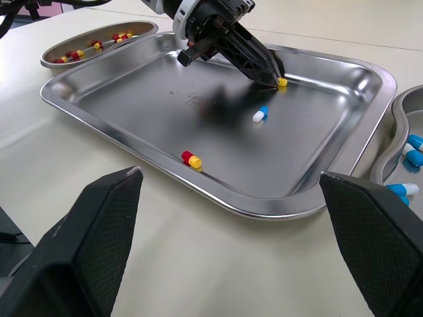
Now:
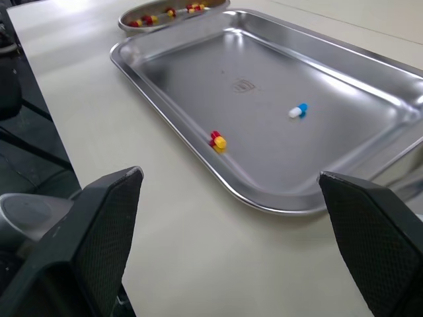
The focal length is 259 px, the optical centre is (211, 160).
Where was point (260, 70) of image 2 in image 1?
[208, 85]
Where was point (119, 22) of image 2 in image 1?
[42, 60]
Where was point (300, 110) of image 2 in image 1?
[262, 113]
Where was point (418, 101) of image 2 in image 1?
[361, 86]
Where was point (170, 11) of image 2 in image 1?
[97, 44]
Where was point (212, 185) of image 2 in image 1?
[199, 209]
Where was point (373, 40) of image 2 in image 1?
[300, 43]
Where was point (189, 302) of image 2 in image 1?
out of view
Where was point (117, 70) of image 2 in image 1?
[54, 109]
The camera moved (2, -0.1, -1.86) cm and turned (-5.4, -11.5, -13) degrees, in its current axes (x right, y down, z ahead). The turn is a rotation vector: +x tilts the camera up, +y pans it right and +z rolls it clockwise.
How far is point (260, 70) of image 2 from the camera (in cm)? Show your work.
In image 1: (208, 85)
Lens distortion: small
Corrected for the turn = (208, 85) rotated by (5.4, 11.5, 13) degrees = (282, 63)
Parallax in x = 282 - 260 = 22 px
Pixels from centre = 282 - 211 = 71 px
Depth = (focal length * move right - pixels from centre * move ahead) / parallax = (259 * 2 - 71 * (-1.86)) / 22 = (518 - (-132.06)) / 22 = 650.06 / 22 = 29.5 cm
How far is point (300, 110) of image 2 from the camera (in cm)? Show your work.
In image 1: (262, 113)
Lens distortion: small
Corrected for the turn = (262, 113) rotated by (5.4, 11.5, 13) degrees = (334, 103)
Parallax in x = 334 - 300 = 34 px
Pixels from centre = 334 - 211 = 123 px
Depth = (focal length * move right - pixels from centre * move ahead) / parallax = (259 * 2 - 123 * (-1.86)) / 34 = (518 - (-228.78)) / 34 = 746.78 / 34 = 22.0 cm
